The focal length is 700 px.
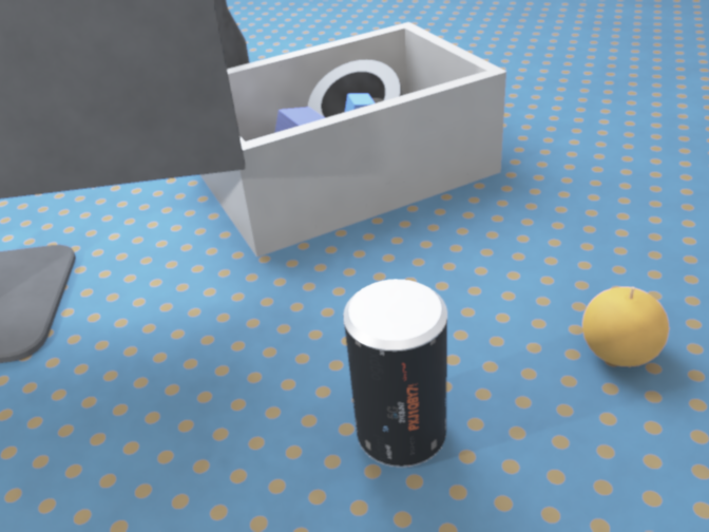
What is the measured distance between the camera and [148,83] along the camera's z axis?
55.5cm

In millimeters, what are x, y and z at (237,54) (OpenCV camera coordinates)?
(-135, -244, 803)

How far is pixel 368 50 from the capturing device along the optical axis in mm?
856

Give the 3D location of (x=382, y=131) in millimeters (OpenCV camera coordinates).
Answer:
(28, -134, 698)

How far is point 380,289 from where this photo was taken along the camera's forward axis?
1.507 ft

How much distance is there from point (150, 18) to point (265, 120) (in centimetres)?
31.9

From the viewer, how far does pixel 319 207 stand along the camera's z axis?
711 mm

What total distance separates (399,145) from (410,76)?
211 mm

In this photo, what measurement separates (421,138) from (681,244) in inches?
10.69

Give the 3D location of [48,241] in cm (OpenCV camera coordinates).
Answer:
(-33.7, -2.7, 76.1)

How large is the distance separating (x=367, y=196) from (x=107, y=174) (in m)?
0.26

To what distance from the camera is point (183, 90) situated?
0.56m

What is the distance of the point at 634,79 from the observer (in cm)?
97.3

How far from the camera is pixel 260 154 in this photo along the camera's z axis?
0.65 m

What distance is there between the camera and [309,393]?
55.5 centimetres

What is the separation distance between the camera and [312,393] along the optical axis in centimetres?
55.5

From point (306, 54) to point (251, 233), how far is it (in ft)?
0.84
